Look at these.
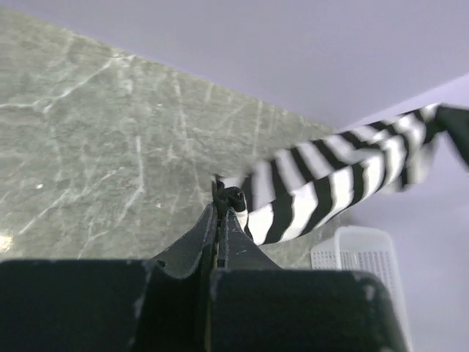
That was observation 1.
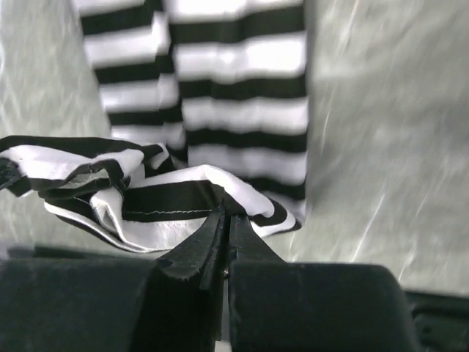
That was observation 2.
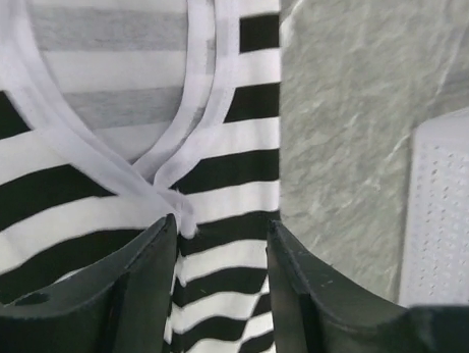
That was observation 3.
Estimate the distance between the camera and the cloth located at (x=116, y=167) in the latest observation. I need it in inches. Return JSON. {"estimate_in": 8.5}
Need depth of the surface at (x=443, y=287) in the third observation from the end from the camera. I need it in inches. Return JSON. {"estimate_in": 26.6}
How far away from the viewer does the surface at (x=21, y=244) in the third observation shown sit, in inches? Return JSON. {"estimate_in": 7.7}
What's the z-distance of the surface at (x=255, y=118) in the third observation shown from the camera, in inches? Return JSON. {"estimate_in": 9.7}
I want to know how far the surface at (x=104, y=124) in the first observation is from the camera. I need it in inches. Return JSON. {"estimate_in": 18.7}
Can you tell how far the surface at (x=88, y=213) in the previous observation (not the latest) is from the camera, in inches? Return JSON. {"estimate_in": 6.3}
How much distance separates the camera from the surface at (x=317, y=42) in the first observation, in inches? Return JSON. {"estimate_in": 22.0}
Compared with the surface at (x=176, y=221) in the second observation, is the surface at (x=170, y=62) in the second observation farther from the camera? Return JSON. {"estimate": true}
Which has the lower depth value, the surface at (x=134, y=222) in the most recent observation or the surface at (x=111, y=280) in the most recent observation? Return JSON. {"estimate": "surface at (x=111, y=280) in the most recent observation"}
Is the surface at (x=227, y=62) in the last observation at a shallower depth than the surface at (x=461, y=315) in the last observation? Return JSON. {"estimate": false}
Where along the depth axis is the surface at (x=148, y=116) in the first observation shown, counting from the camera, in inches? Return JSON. {"estimate_in": 20.8}
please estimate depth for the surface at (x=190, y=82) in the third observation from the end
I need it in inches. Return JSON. {"estimate_in": 24.0}
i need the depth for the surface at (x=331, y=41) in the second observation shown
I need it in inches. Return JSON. {"estimate_in": 6.7}
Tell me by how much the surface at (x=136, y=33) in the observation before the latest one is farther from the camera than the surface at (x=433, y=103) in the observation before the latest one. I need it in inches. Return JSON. {"estimate_in": 2.0}
